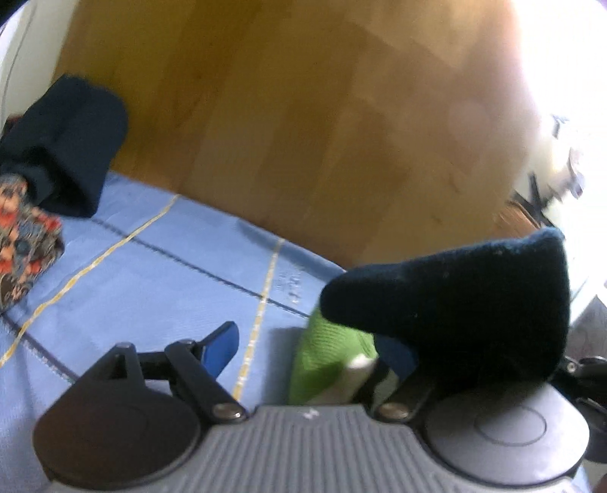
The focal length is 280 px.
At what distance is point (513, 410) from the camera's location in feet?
0.160

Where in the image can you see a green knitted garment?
[326,360]

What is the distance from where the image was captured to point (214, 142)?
31.6 centimetres

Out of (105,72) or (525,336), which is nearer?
(525,336)

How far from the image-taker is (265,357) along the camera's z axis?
0.676ft

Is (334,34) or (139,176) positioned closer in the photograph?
(334,34)

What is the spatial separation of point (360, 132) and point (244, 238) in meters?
0.195

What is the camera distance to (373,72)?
28.2cm

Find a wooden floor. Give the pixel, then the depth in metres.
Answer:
[304,114], 0.305 metres

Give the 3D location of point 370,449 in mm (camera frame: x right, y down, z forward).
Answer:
(12, 39, 47)

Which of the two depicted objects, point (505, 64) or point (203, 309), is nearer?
point (203, 309)

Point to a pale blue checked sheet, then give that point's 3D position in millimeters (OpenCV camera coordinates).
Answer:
[159,266], at (-137, 6, 227)

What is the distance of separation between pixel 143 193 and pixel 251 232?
0.507 ft

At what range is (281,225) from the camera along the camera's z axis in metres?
0.373

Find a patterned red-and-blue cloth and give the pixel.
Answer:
[23,243]

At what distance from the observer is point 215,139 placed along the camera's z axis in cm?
31.4

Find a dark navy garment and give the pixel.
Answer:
(474, 303)

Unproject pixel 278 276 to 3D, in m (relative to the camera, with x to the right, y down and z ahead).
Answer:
(-0.037, 0.019, 0.310)

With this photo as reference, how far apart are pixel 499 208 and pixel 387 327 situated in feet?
1.323

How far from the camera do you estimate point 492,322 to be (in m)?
0.069

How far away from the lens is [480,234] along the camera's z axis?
38.9cm

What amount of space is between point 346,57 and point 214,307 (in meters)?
0.313
